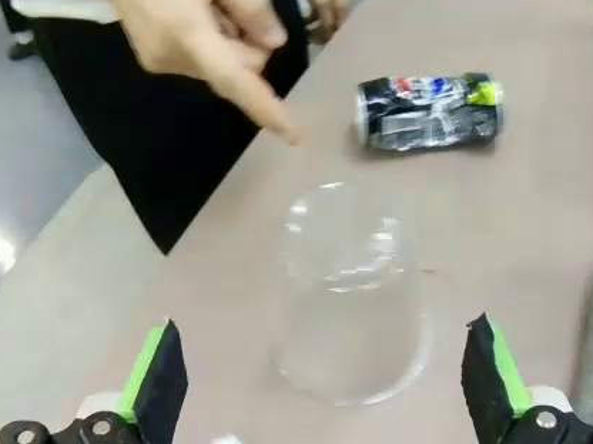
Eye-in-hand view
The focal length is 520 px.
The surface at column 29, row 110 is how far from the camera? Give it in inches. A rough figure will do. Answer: I'd say 77 inches.
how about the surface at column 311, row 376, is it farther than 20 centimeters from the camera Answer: Yes.
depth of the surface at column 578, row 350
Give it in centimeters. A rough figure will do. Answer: 28 centimeters.
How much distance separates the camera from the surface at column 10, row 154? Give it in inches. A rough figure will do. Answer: Maybe 70 inches.
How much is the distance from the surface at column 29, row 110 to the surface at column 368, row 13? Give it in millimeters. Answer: ~1871 millimeters
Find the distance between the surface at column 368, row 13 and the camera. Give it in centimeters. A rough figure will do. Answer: It's roughly 54 centimeters from the lens.
